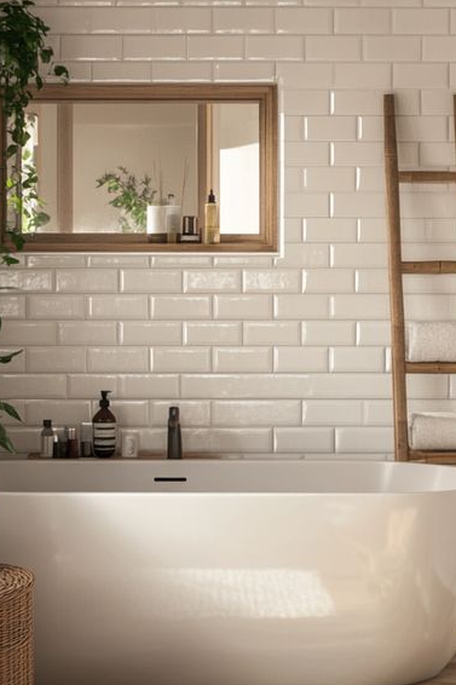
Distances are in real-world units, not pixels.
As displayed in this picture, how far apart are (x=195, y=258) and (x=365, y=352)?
79cm

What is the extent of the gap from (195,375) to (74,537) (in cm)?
127

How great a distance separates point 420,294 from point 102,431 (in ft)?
4.64

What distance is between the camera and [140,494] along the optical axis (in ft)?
14.3

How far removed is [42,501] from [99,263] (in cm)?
136

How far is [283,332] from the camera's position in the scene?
5.48m

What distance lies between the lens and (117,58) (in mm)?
5416

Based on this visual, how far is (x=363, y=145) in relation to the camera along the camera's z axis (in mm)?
5463

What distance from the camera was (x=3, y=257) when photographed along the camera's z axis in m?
5.37

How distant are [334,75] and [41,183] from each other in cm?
128

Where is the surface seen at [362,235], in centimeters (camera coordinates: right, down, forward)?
(55, -44, 549)

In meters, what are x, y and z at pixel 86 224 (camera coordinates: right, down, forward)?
(-0.58, -0.48, 5.50)

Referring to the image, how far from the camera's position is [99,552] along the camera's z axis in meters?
4.37

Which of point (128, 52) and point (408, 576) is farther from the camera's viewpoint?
point (128, 52)

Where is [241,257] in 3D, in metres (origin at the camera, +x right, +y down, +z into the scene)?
(0.05, -0.35, 5.46)

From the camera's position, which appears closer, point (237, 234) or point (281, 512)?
point (281, 512)

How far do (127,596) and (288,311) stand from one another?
1.57 metres

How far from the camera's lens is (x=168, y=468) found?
5.28m

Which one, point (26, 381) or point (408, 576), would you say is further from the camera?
point (26, 381)

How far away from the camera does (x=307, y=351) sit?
5.49 m

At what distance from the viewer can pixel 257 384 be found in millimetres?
5485
